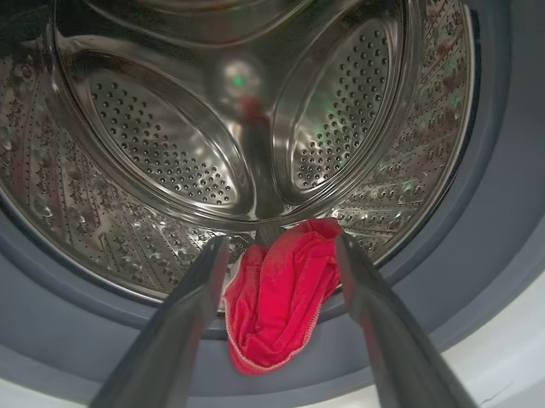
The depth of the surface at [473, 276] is 6 in.
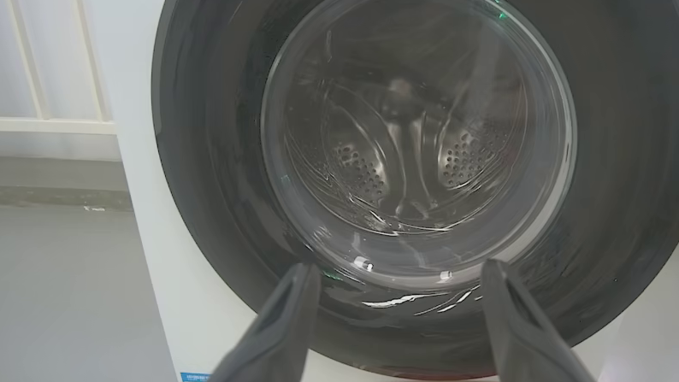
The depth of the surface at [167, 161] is 17 in.
